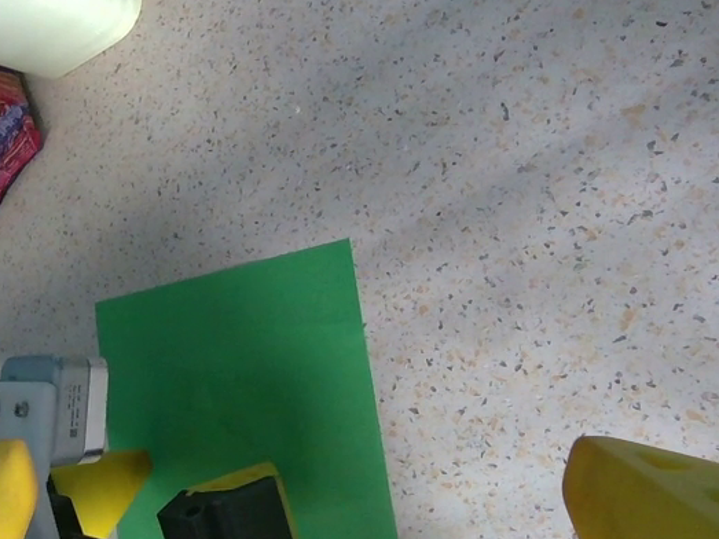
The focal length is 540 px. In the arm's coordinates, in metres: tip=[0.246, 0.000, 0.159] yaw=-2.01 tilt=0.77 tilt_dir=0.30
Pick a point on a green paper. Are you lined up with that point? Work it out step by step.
Green paper: pixel (239, 366)
Spot straight below the gripper: (499, 374)
Gap right in the picture: about -0.136 m
Gap up in the picture: about -0.003 m
Picture right, in the arm's axes = (cos(yaw), sin(yaw)) = (cos(-2.01), sin(-2.01)) = (-0.425, -0.905)
Picture up, in the arm's axes = (-sin(yaw), cos(yaw)) = (0.905, -0.425)
Move = gap right * picture right + gap up * picture up = -0.136 * (-0.425, -0.905) + (-0.003) * (0.905, -0.425) = (0.055, 0.124) m
New position = tip + move = (0.246, 0.000) + (0.055, 0.124) = (0.301, 0.124) m
Distance to move = sqrt(0.055^2 + 0.124^2) = 0.136 m
Lined up (within 0.02 m)? 0.136 >= 0.02, so no
